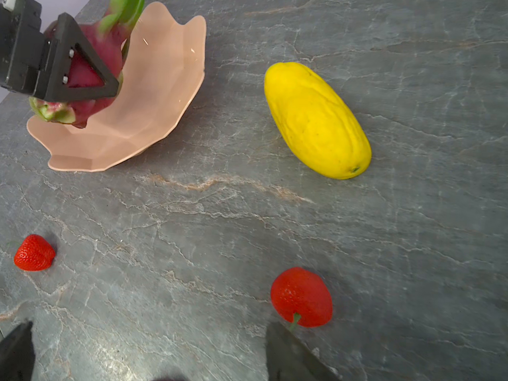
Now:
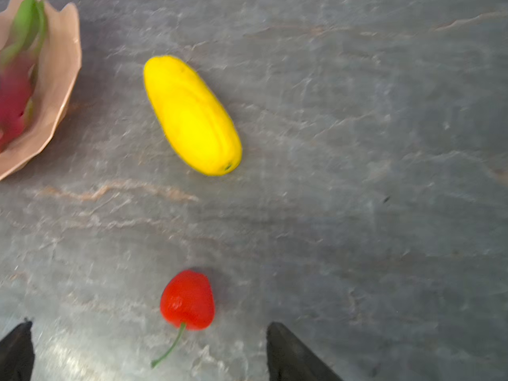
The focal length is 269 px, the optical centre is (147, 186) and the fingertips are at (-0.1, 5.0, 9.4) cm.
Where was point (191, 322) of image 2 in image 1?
[304, 318]
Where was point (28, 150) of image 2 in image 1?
[145, 141]
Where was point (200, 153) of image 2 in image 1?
[326, 152]
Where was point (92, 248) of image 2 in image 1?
[195, 234]
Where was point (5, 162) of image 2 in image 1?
[123, 149]
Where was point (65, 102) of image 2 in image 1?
[191, 100]
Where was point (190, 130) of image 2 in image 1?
[317, 129]
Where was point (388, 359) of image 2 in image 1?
out of view
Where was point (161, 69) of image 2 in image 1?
[286, 73]
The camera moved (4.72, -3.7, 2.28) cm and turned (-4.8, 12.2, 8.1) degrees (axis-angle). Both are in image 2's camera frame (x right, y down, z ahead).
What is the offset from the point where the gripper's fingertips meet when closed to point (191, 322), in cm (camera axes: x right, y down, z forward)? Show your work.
Match in image 1: (304, 318)
Lens distortion: small
With the camera's turn undone = (304, 318) rotated by (4.8, -12.2, -8.1) degrees = (244, 264)
Disparity in y = 264 - 322 = -58 px
Pixels from centre = 264 - 186 = 78 px
Depth = (focal length · move down - pixels from centre · move ahead) / disparity = (269 · (-3.7) - 78 · 2.28) / (-58) = (-995.3 - 177.84) / (-58) = -1173.14 / (-58) = 20.2 cm
Right of the camera ≈ 3.4 cm
Down from the camera ≈ 9.6 cm
Offset = (right, down, depth) - fingertips = (3.4, 9.6, 20.2) - (-0.1, 5.0, 9.4) = (3.5, 4.6, 10.8) cm
Between the fingers? no
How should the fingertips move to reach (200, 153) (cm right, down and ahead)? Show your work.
Match in image 1: (326, 152)
Lens distortion: small
With the camera's turn undone = (326, 152) rotated by (4.8, -12.2, -8.1) degrees = (248, 115)
Disparity in x = 248 - 200 = 48 px
Pixels from centre = 248 - 147 = 101 px
Depth = (focal length · move right - pixels from centre · move ahead) / disparity = (269 · 4.72 - 101 · 2.28) / 48 = (1269.68 - 230.28) / 48 = 1039.4 / 48 = 21.7 cm
Right of the camera ≈ 4.3 cm
Down from the camera ≈ -2.5 cm
Offset = (right, down, depth) - fingertips = (4.3, -2.5, 21.7) - (-0.1, 5.0, 9.4) = (4.4, -7.5, 12.3) cm
Between the fingers? no
